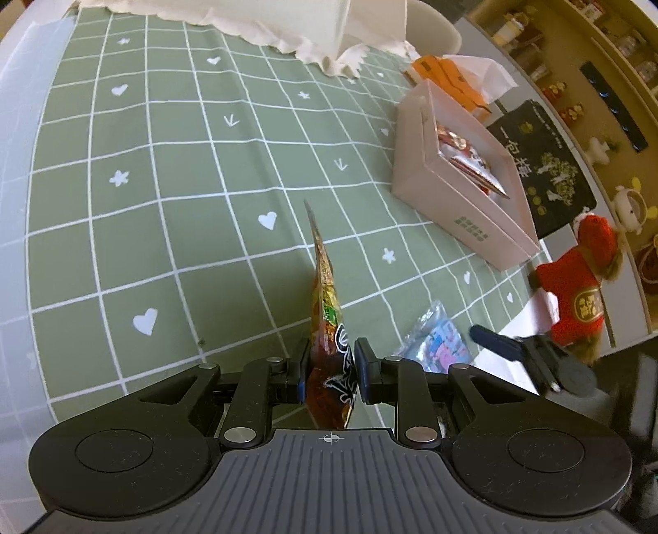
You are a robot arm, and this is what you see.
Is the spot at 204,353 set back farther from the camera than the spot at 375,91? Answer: no
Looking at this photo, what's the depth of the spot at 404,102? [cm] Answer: around 38.0 centimetres
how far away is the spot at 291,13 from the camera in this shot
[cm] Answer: around 29.4 centimetres
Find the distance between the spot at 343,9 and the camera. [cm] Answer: around 30.3 centimetres
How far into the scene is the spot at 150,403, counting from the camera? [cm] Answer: around 6.5 centimetres
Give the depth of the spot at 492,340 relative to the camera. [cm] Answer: around 24.0 centimetres
